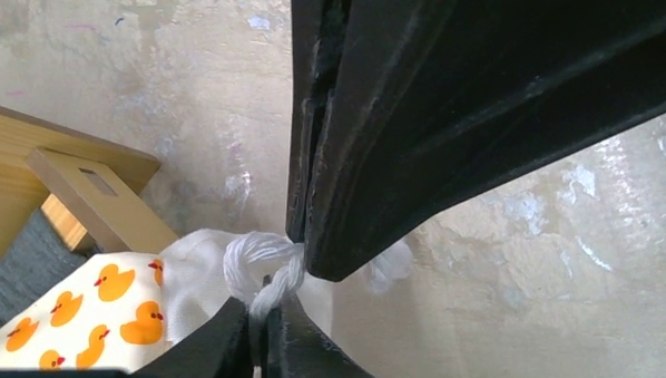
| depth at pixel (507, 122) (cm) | 9.4 |
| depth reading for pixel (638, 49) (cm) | 8.7 |
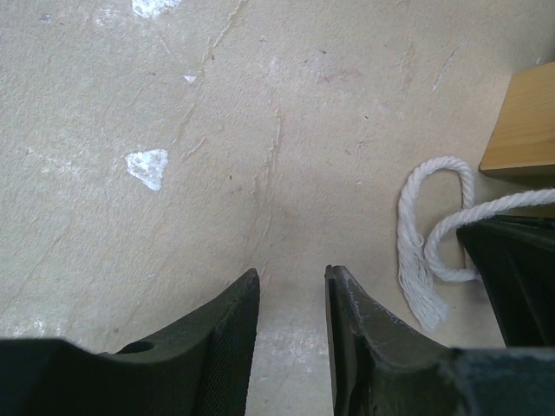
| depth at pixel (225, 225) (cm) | 17.1 |
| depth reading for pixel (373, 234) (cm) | 18.7 |
